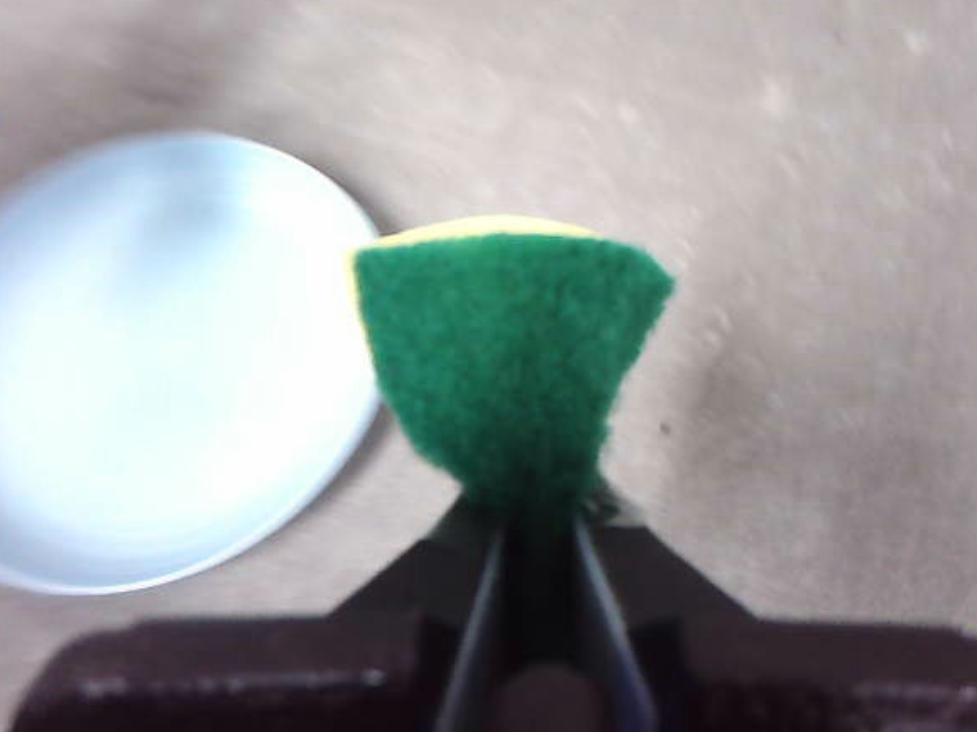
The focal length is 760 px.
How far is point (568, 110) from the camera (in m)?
0.386
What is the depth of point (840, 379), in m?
0.326
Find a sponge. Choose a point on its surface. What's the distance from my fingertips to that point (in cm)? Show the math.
Where the fingertips would meet: pixel (534, 471), depth ≈ 13.4 cm
Sponge: pixel (506, 335), depth ≈ 10.2 cm
Ahead = object depth − fingertip depth = 10.2 − 13.4 = -3.2 cm
Right of the fingertips ≈ -0.4 cm
Down from the fingertips ≈ -2.4 cm
Total distance = √(ahead² + right² + down²) = √((-3.2)² + (-0.4)² + (-2.4)²) = 4.0 cm
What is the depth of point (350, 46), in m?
0.406
